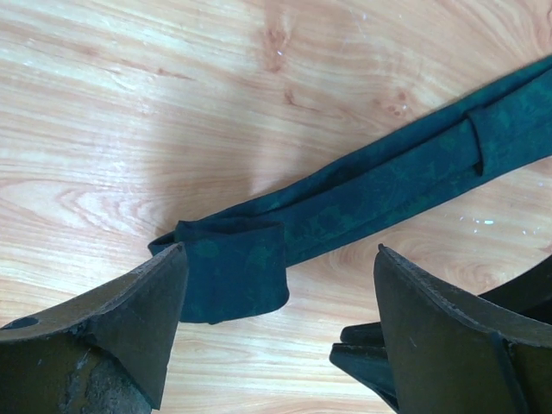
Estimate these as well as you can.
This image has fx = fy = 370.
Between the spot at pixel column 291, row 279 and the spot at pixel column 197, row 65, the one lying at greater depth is the spot at pixel column 291, row 279.
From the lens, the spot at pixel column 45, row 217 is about 21.4 centimetres away.
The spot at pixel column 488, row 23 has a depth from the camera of 25.3 centimetres.
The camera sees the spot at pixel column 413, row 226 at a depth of 27.3 centimetres.
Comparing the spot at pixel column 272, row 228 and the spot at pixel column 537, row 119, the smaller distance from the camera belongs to the spot at pixel column 272, row 228.
